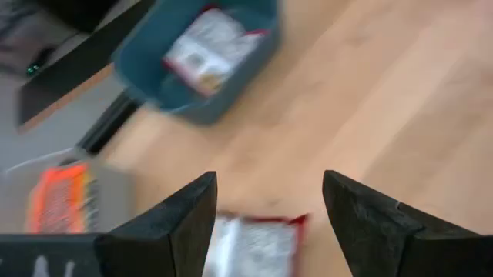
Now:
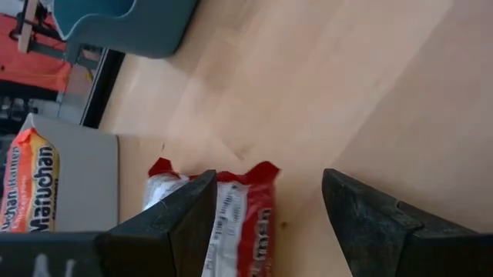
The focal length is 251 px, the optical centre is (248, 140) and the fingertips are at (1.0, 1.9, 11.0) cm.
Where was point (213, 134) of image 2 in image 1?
[250, 188]
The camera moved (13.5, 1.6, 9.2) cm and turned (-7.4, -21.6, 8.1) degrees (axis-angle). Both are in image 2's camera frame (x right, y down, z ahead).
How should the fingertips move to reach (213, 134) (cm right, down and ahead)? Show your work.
In image 1: (250, 188)
Lens distortion: small
Without the rotation = (250, 188) rotated by (7.4, 21.6, -8.1) degrees = (354, 149)
Parallax in x = 354 - 213 = 141 px
Pixels from centre = 354 - 248 = 106 px
Depth = (focal length * move right - pixels from centre * move ahead) / parallax = (251 * 13.5 - 106 * 9.2) / 141 = (3388.5 - 975.2) / 141 = 2413.3 / 141 = 17.1 cm
Right of the camera = (x - centre x) * depth / focal length = (213 - 248) * 17.1 / 251 = -2.4 cm
Down from the camera = (y - centre y) * depth / focal length = (134 - 140) * 17.1 / 251 = -0.4 cm
Offset = (right, down, depth) - fingertips = (-2.4, -0.4, 17.1) - (1.0, 1.9, 11.0) = (-3.4, -2.3, 6.1) cm
Would closing now pinch that exact spot? no
